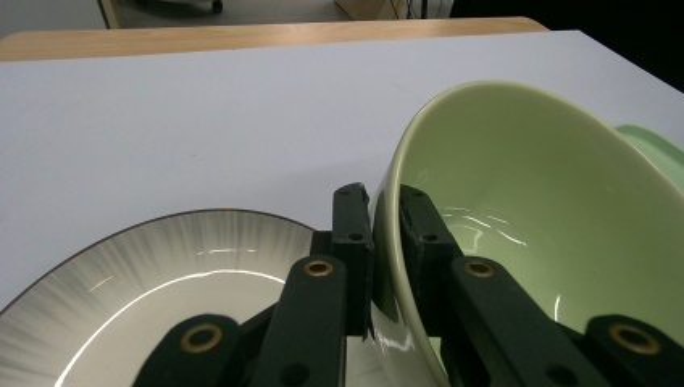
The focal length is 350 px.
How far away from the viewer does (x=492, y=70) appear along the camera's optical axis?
0.44 meters

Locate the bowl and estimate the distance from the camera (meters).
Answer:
[533,200], 0.136 meters

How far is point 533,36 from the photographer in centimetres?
54.1

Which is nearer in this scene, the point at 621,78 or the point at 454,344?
the point at 454,344

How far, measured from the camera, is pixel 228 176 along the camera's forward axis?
25.0 centimetres

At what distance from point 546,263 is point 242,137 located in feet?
0.74

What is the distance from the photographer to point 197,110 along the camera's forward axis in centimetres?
29.0

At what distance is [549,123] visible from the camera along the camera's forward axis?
0.11 meters

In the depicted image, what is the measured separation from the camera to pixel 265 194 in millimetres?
245

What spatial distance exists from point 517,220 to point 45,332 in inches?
8.13

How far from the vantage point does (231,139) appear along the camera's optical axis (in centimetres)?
27.5

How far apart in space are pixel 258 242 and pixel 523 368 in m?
0.17

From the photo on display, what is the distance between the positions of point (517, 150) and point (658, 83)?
0.57m

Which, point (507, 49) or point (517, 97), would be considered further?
point (507, 49)

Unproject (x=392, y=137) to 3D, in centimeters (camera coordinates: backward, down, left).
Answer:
(-31.3, -5.0, -4.5)

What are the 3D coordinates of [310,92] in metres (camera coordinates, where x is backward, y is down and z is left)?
(-0.335, -0.097, 0.030)

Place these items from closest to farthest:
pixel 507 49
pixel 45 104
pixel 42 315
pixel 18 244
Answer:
pixel 42 315
pixel 18 244
pixel 45 104
pixel 507 49

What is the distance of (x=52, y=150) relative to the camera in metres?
0.24
